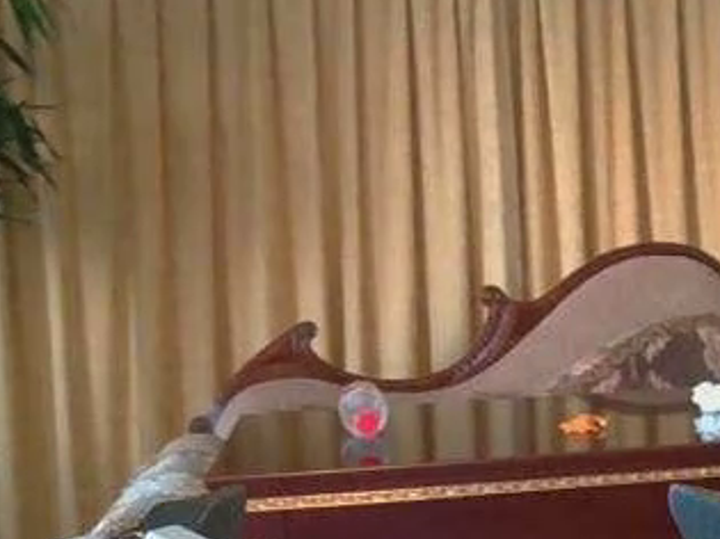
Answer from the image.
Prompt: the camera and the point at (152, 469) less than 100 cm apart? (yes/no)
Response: no

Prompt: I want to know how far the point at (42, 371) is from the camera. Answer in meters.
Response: 3.126

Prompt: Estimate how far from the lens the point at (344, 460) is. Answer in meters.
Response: 1.100

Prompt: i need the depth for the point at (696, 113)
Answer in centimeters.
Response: 328.8

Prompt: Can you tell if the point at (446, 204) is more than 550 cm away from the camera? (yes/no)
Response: no

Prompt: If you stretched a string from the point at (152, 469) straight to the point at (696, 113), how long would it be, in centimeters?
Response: 232.5

